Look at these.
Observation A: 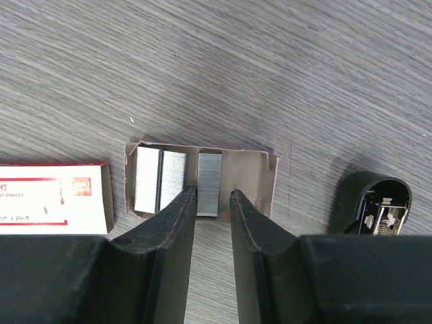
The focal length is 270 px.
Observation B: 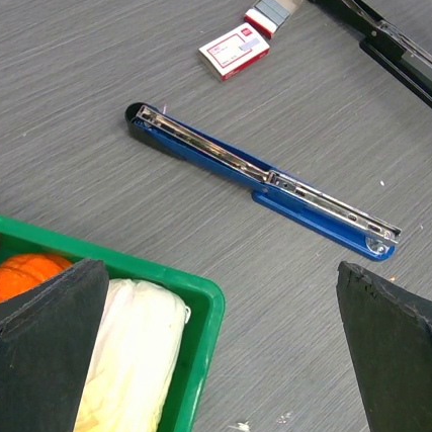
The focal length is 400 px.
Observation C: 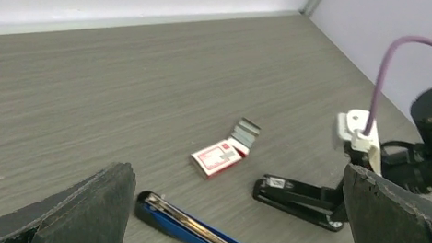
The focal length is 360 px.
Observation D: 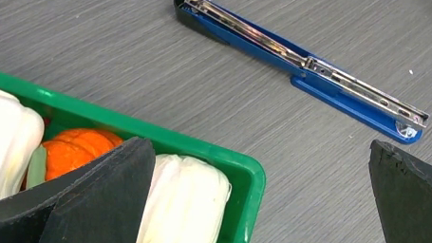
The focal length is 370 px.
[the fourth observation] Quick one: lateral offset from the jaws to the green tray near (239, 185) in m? Left: 0.019 m
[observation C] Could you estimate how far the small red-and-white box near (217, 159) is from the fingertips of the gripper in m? 0.374 m
